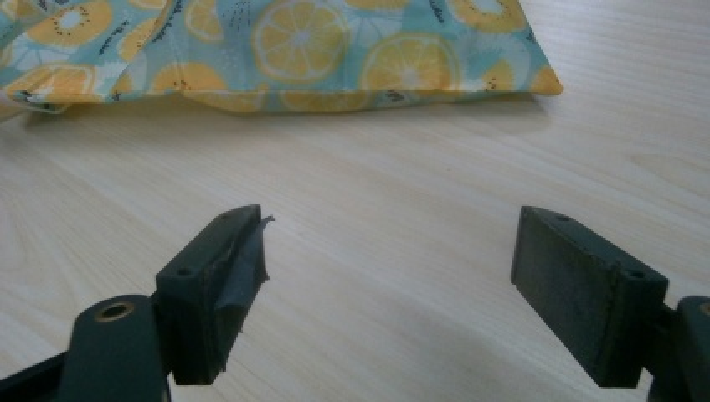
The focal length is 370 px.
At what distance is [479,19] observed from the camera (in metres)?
0.193

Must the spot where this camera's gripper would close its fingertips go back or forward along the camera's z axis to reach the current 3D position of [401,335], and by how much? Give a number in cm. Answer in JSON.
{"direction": "forward", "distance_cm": 2.8}

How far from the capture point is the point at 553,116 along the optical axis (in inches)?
7.60

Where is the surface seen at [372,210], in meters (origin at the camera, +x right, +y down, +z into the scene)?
(0.009, 0.005, 0.173)

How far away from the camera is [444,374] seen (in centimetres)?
13.1

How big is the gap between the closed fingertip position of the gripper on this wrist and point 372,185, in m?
0.070

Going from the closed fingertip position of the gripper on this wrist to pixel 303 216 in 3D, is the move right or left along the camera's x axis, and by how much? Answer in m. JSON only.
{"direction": "left", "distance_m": 0.033}

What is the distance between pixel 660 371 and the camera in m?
0.064

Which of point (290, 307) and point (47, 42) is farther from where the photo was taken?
point (47, 42)

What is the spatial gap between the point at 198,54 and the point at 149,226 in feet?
0.306

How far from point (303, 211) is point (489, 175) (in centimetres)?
9.2

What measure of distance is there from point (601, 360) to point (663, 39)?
23.9cm

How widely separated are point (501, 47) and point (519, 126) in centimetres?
4.3

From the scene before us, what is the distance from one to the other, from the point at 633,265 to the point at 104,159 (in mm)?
247

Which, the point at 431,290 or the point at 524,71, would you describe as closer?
the point at 431,290

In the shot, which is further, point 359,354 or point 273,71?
point 273,71

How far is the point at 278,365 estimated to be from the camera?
138 mm

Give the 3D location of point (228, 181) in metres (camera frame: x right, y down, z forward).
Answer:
(-0.066, -0.010, 0.192)

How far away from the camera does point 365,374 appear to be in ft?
0.439

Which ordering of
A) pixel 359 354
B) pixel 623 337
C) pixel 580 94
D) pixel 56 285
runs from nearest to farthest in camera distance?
1. pixel 623 337
2. pixel 359 354
3. pixel 56 285
4. pixel 580 94

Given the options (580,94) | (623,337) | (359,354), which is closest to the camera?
(623,337)

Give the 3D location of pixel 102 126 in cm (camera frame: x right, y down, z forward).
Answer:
(-15.8, -4.7, 22.7)

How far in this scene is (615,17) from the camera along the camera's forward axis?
23.4 centimetres

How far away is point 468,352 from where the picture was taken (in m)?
0.135

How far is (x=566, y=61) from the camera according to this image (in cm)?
21.6

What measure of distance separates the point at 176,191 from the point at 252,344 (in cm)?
9.5

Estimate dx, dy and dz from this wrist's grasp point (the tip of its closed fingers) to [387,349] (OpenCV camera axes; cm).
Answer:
(0.4, 5.0, 2.6)
